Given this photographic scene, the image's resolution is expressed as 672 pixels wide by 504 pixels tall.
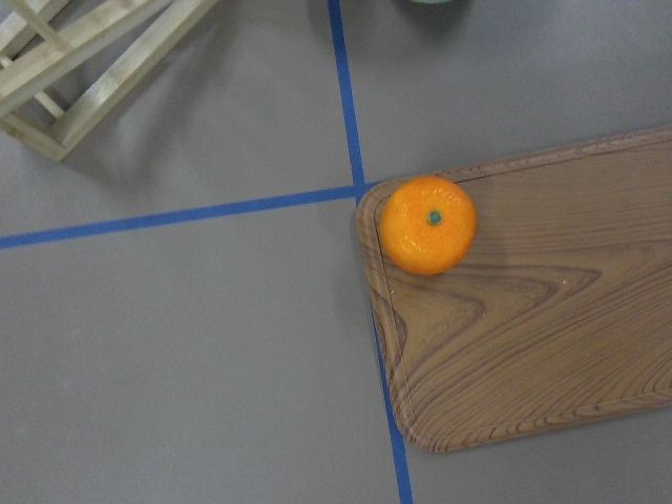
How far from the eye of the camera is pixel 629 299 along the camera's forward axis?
387mm

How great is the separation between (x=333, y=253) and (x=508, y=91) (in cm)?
20.6

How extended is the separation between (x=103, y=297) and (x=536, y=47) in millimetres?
430

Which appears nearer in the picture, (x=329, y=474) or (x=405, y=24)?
(x=329, y=474)

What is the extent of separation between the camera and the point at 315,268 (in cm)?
41.0

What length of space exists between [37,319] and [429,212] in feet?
1.11

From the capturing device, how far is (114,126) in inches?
16.90

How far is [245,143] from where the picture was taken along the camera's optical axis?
0.42 m

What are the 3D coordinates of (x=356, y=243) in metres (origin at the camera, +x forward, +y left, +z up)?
(0.412, -0.017, 0.010)

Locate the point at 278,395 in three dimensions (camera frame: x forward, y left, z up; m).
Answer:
(0.399, 0.047, -0.115)

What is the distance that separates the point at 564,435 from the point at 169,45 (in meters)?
0.47

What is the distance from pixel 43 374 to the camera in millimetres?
407

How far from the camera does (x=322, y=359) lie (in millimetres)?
401

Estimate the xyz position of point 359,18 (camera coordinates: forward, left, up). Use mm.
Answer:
(434, -20, 210)

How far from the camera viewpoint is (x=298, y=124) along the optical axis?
0.42 meters

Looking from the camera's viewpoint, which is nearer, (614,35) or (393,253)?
(393,253)

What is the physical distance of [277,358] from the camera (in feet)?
1.32

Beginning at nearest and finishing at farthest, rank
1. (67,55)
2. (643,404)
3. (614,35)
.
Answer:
(67,55), (643,404), (614,35)

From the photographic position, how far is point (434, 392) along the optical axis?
1.260 ft

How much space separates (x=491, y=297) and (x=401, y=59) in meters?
0.22

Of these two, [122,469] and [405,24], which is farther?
[405,24]

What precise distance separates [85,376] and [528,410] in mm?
359

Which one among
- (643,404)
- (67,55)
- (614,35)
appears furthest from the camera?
(614,35)
